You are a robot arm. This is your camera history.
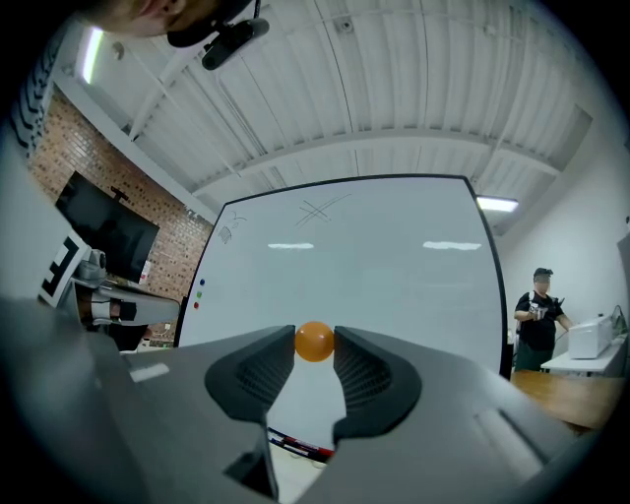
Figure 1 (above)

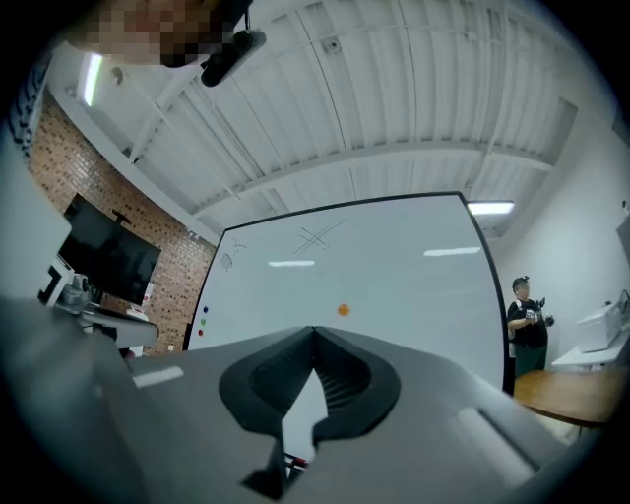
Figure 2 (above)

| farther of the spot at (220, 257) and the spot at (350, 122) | spot at (350, 122) |
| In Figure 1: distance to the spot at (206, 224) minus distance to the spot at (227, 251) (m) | 1.96 |
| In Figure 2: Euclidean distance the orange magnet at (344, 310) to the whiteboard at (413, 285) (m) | 0.21 |
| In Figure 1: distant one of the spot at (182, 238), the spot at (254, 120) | spot at (182, 238) |
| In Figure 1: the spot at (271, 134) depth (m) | 1.51 |
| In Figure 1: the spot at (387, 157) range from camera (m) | 1.66 |
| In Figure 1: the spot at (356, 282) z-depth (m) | 0.39 |
